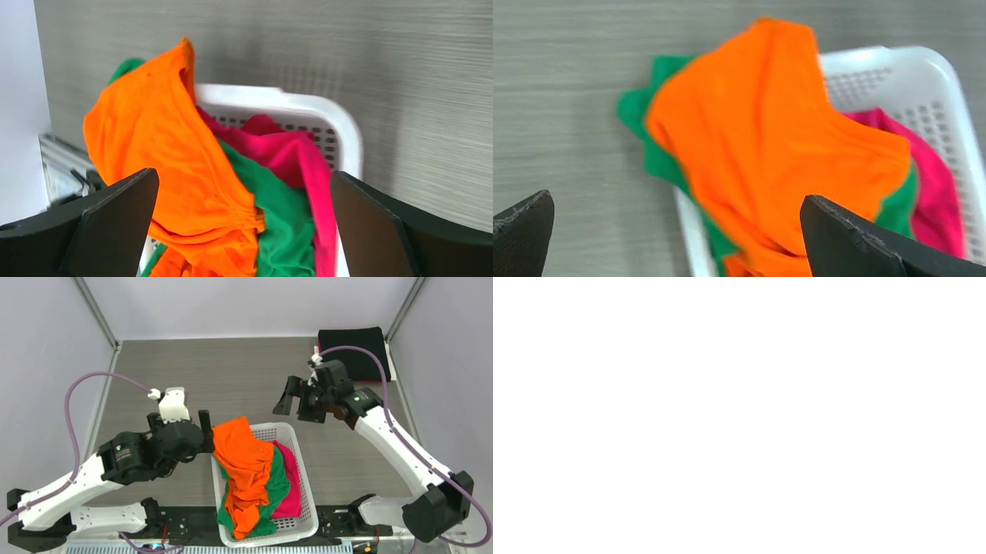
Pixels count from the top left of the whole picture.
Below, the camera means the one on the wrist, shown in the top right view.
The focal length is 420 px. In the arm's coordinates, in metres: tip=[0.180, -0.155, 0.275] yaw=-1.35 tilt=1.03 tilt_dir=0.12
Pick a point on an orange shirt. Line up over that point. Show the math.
Orange shirt: pixel (774, 132)
Going straight down, the gripper lands at: (637, 213)
Gap right in the picture ≈ 0.088 m
Gap up in the picture ≈ 0.056 m
Picture right, in the arm's axes = (cos(yaw), sin(yaw)) = (cos(-1.35), sin(-1.35)) = (0.219, -0.976)
Picture up, in the arm's axes = (-sin(yaw), cos(yaw)) = (0.976, 0.219)
Move = gap right × picture right + gap up × picture up = 0.088 × (0.219, -0.976) + 0.056 × (0.976, 0.219) = (0.074, -0.074) m
Target = tip + move = (0.180, -0.155) + (0.074, -0.074) = (0.254, -0.229) m
Length of the move = √(0.074² + (-0.074)²) = 0.105 m
Lined up already (within 0.02 m)? 0.105 ≥ 0.02, so no
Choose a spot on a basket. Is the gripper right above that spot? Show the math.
Basket: pixel (912, 90)
Going straight down, the gripper lands at: (637, 213)
Gap right in the picture ≈ 0.246 m
Gap up in the picture ≈ 0.112 m
Picture right, in the arm's axes = (cos(yaw), sin(yaw)) = (cos(-1.35), sin(-1.35)) = (0.219, -0.976)
Picture up, in the arm's axes = (-sin(yaw), cos(yaw)) = (0.976, 0.219)
Move = gap right × picture right + gap up × picture up = 0.246 × (0.219, -0.976) + 0.112 × (0.976, 0.219) = (0.163, -0.216) m
Target = tip + move = (0.180, -0.155) + (0.163, -0.216) = (0.343, -0.371) m
Length of the move = √(0.163² + (-0.216)²) = 0.271 m
Lined up (within 0.02 m)? 0.271 ≥ 0.02, so no
